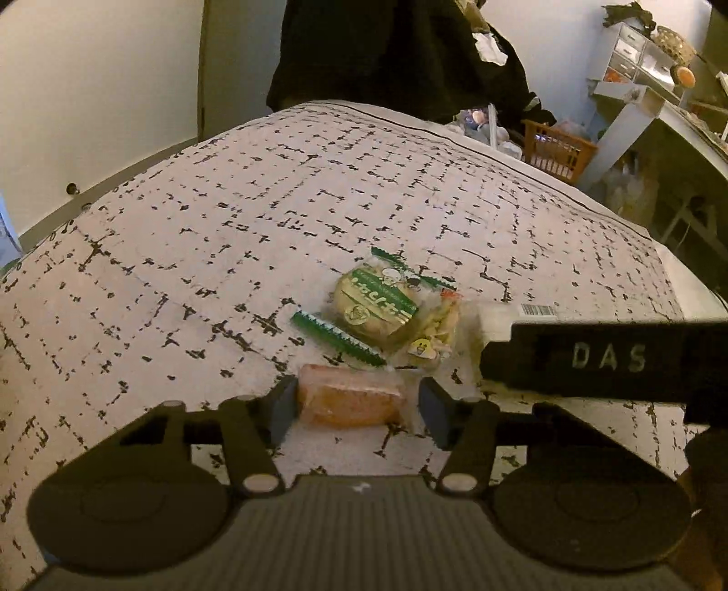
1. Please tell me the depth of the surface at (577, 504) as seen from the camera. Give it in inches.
Somewhere near 1.8 inches.
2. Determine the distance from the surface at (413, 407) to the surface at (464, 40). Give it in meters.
Close to 0.596 meters.
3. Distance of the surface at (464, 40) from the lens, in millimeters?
It's 432 millimeters away.
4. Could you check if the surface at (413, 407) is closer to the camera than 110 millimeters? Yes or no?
No.
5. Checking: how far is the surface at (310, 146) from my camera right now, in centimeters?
The camera is 33.5 centimeters from the surface at (310, 146).
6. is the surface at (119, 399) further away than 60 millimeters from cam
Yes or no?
Yes.
